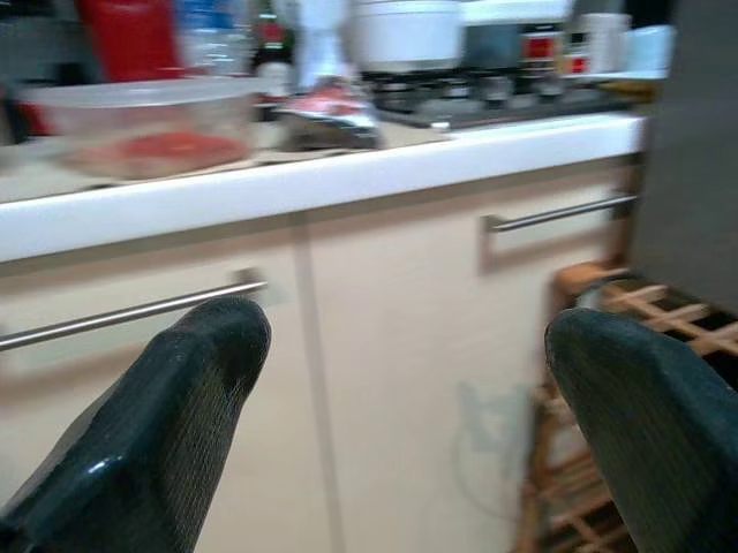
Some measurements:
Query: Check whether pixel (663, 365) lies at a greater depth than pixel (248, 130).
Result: no
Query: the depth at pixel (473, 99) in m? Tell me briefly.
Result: Around 0.518 metres.
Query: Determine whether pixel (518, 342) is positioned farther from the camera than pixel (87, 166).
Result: yes
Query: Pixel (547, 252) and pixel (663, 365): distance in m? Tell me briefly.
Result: Somewhere around 0.473 metres.
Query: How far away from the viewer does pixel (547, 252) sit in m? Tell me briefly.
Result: 0.518 metres, roughly.
